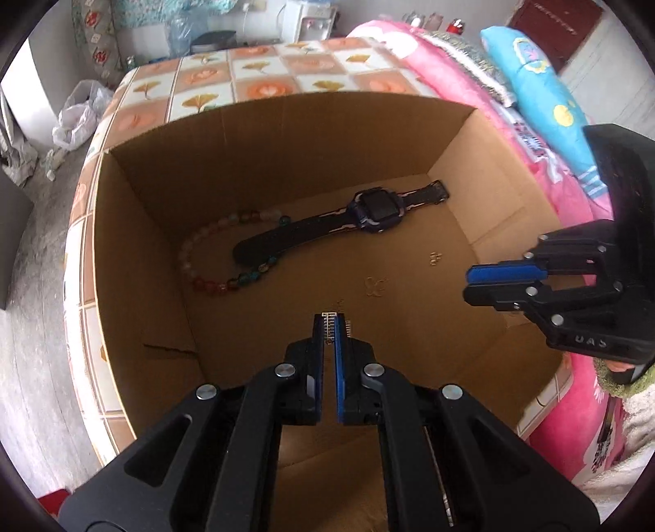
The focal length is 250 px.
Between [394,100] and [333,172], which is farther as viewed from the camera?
[333,172]

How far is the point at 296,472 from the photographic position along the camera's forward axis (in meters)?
0.130

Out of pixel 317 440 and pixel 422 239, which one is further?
pixel 422 239

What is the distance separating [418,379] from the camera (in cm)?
19.0

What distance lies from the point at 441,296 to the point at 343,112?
182 mm

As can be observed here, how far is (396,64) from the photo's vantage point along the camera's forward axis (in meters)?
0.365

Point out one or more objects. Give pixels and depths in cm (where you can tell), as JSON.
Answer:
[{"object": "flower-tiled table", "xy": [254, 82], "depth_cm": 29.6}, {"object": "bead bracelet", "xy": [213, 262]}, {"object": "small silver grid-shaped charm", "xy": [330, 325], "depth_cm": 11.4}]

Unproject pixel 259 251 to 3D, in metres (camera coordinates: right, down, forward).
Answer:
(-0.055, -0.008, 0.193)

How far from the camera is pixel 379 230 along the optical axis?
0.230 meters

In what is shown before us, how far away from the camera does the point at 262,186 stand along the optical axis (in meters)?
0.187

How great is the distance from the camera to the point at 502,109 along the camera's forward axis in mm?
394

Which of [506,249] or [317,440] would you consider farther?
[506,249]

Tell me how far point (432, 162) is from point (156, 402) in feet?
1.015

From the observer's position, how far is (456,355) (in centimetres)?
20.4

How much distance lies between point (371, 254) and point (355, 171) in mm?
78

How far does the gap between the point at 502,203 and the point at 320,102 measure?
0.185m

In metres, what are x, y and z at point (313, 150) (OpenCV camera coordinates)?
(-0.012, -0.082, 0.174)

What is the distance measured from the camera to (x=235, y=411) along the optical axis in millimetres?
65
